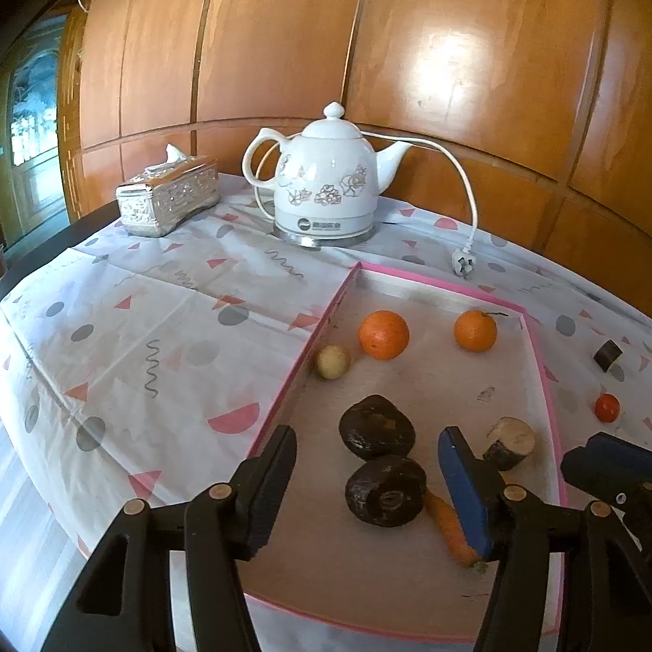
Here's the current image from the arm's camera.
**Given the small red fruit seen at (607, 408) and the carrot, return the one farther from the camera.**
the small red fruit

**Please estimate how far the silver tissue box seen at (168, 196) lies from the white kettle seen at (326, 196). Use metres.**
~0.269 meters

**width check, the small pale fruit seen at (332, 361) vs 0.066 meters: is it wider**
no

**How far do you reckon the small pale fruit seen at (332, 361) is from the small red fruit seen at (607, 408)? Use metres.**
~0.273 meters

**Which of the silver tissue box or the patterned cloth is the shorter distance from the camera?**
the patterned cloth

